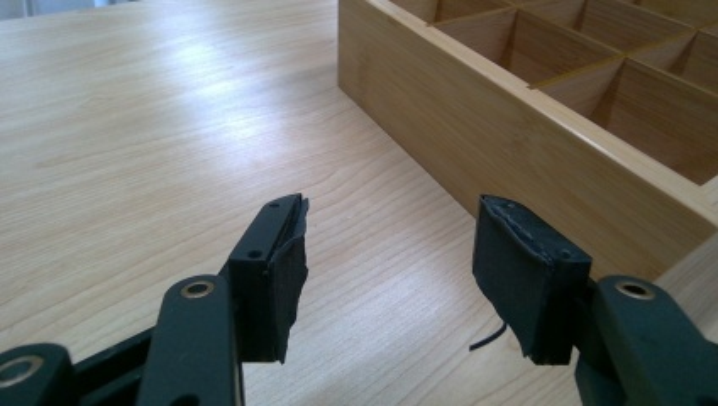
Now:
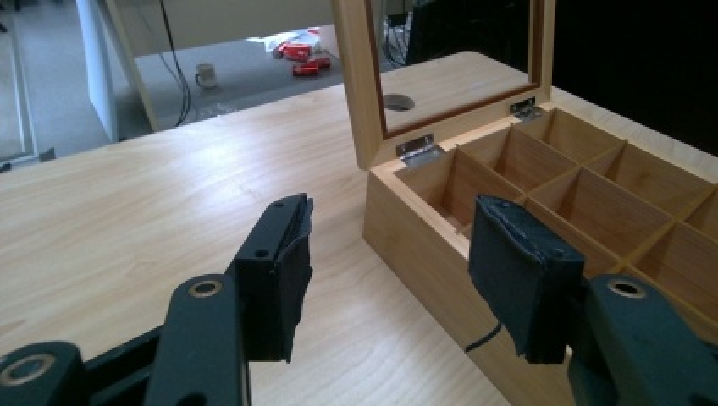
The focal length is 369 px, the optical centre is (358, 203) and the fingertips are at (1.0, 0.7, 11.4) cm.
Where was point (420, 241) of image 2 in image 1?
[391, 50]
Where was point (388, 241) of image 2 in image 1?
[360, 72]
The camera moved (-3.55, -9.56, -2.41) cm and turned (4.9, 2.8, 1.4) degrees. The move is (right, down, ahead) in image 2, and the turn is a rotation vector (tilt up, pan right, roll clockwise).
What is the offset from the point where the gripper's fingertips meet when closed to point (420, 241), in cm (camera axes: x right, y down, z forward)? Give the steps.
In image 1: (391, 50)
Lens distortion: small
Corrected for the turn = (391, 50) rotated by (-4.9, -2.8, -1.4) degrees = (369, 86)
Shift in y = 86 - 241 = -155 px
Pixels from centre = 86 - 203 = -117 px
Depth = (focal length * move down - pixels from centre * move ahead) / shift = (369 * (-9.56) - (-117) * (-2.41)) / (-155) = (-3527.64 - 281.97) / (-155) = -3809.61 / (-155) = 24.6 cm
Right of the camera = (x - centre x) * depth / focal length = (420 - 358) * 24.6 / 369 = 4.1 cm
Down from the camera = (y - centre y) * depth / focal length = (241 - 203) * 24.6 / 369 = 2.5 cm
Offset = (right, down, depth) - fingertips = (4.1, 2.5, 24.6) - (1.0, 0.7, 11.4) = (3.1, 1.8, 13.2) cm
Between the fingers? no
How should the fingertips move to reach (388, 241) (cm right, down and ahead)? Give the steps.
In image 1: (360, 72)
Lens distortion: small
Corrected for the turn = (360, 72) rotated by (-4.9, -2.8, -1.4) degrees = (339, 107)
Shift in y = 107 - 241 = -134 px
Pixels from centre = 107 - 203 = -96 px
Depth = (focal length * move down - pixels from centre * move ahead) / shift = (369 * (-9.56) - (-96) * (-2.41)) / (-134) = (-3527.64 - 231.36) / (-134) = -3759 / (-134) = 28.1 cm
Right of the camera = (x - centre x) * depth / focal length = (388 - 358) * 28.1 / 369 = 2.3 cm
Down from the camera = (y - centre y) * depth / focal length = (241 - 203) * 28.1 / 369 = 2.9 cm
Offset = (right, down, depth) - fingertips = (2.3, 2.9, 28.1) - (1.0, 0.7, 11.4) = (1.3, 2.2, 16.7) cm
Between the fingers? no
